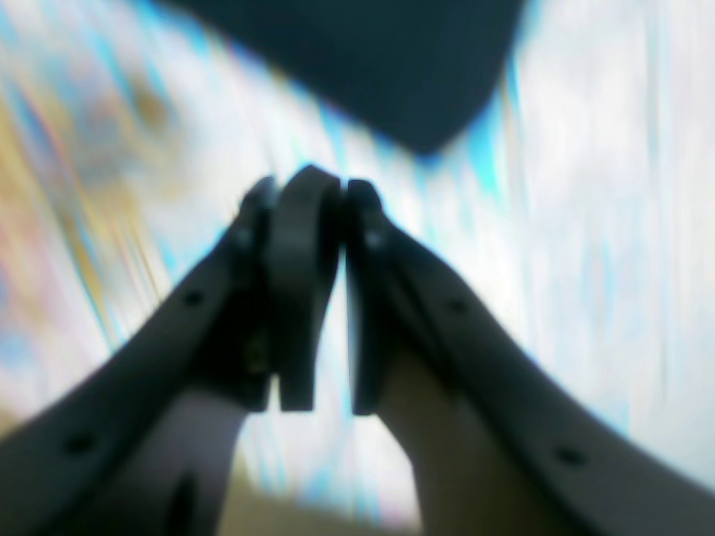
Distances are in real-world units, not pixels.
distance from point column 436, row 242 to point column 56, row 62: 16.2 centimetres
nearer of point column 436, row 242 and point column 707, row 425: point column 436, row 242
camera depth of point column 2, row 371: 20.0 centimetres
